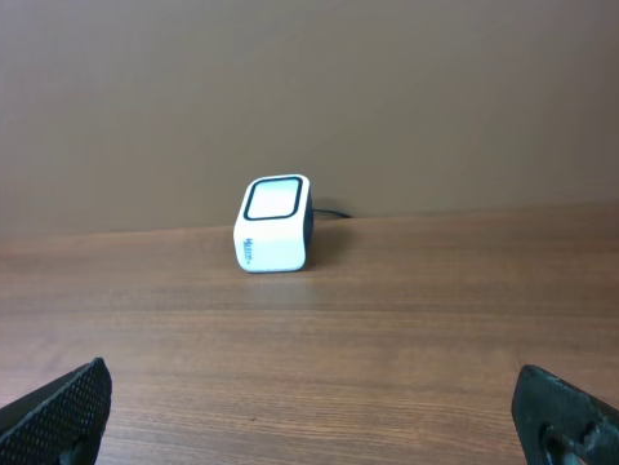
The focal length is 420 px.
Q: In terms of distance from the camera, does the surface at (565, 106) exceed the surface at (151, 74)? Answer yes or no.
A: no
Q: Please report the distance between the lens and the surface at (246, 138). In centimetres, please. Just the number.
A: 62.6
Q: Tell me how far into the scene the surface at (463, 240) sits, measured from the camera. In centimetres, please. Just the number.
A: 53.4
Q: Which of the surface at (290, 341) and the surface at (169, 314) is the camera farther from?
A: surface at (169, 314)
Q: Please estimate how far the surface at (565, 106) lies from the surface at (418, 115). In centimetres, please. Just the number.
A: 18.2
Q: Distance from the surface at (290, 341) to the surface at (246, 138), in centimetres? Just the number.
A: 33.7
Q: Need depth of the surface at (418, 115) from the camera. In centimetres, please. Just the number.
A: 56.3
